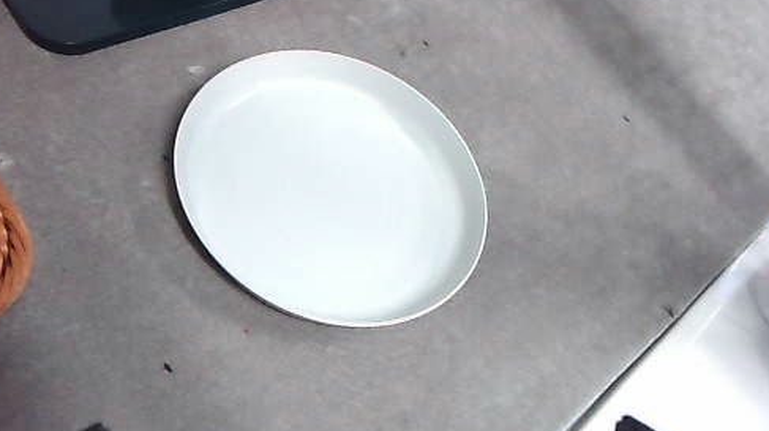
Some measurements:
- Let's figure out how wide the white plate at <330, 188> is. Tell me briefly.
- The white plate at <330, 188> is roughly 19 centimeters across.
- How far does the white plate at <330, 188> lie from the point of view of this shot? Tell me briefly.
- Seen from the camera, the white plate at <330, 188> lies at a depth of 43 centimeters.
